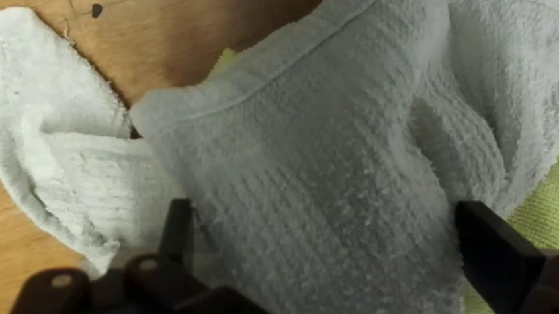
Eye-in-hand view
What is the depth value of pixel (49,38)? Answer in m.
=> ~0.218 m
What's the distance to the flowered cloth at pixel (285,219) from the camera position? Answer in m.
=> flowered cloth not found
Which is nearest the camera out of pixel (257,205) and pixel (28,215)?
=> pixel (257,205)
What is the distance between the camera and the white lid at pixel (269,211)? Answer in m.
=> white lid not found
Is there a white cloth in view? True or false?
=> true
